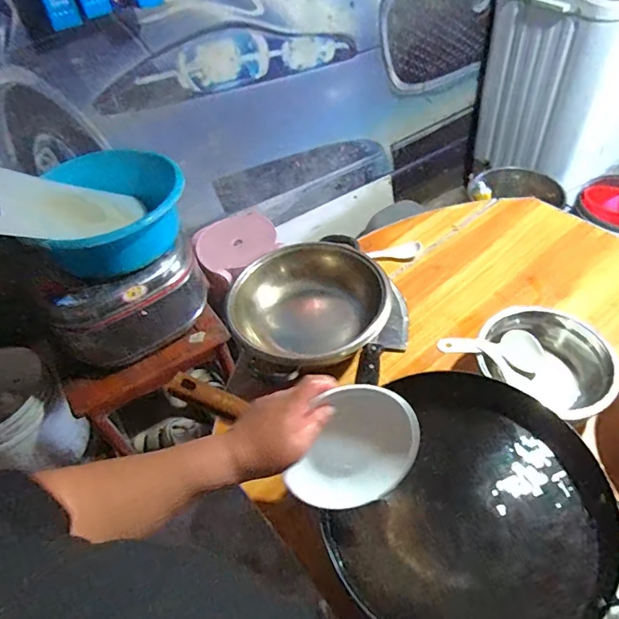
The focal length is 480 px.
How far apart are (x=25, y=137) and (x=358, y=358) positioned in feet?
3.17

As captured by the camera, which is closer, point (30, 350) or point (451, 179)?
point (30, 350)

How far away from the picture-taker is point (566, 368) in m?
0.75

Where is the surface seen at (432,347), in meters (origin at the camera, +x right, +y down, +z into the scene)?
(0.208, 0.064, 0.805)

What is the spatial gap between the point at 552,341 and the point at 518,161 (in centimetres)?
136.0

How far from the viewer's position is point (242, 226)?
1415mm

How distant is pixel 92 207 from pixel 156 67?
0.38 m

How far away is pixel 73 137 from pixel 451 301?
98.9 cm

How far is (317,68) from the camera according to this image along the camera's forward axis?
142.5 cm

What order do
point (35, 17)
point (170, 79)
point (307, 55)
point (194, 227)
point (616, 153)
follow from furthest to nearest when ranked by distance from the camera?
1. point (616, 153)
2. point (194, 227)
3. point (307, 55)
4. point (170, 79)
5. point (35, 17)

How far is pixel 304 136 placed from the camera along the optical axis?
1556 millimetres

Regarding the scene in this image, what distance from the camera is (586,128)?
1766mm

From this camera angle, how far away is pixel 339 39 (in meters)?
1.41

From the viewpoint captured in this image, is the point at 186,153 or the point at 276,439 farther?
the point at 186,153

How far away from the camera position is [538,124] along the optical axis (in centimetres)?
174.8

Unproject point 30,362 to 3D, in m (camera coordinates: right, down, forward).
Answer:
(-0.813, 0.154, 1.396)

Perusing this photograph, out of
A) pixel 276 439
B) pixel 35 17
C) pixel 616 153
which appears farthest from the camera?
pixel 616 153

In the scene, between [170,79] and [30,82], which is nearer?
[30,82]

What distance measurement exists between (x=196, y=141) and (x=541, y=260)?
97.3cm

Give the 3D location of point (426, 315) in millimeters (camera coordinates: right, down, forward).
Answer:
(215, 11, 877)

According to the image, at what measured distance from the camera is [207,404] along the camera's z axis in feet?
2.06

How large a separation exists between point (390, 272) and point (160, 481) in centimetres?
62.9

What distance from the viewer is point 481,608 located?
0.54m
